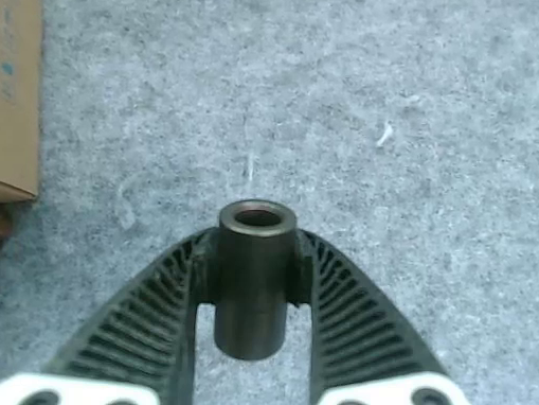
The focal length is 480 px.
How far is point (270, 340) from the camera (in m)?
0.119
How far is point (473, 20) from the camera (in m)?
0.218
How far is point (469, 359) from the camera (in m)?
0.181
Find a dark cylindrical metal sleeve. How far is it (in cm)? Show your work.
Location: (255, 243)
Edge pixels: (247, 359), (259, 201)
Size in pixels = sqrt((259 - 247)^2 + (359 - 201)^2) = 158 px
Real size: about 3.9 cm
Distance = focal length * real size / size in pixels = 480 * 3.9 / 158 = 11.8 cm
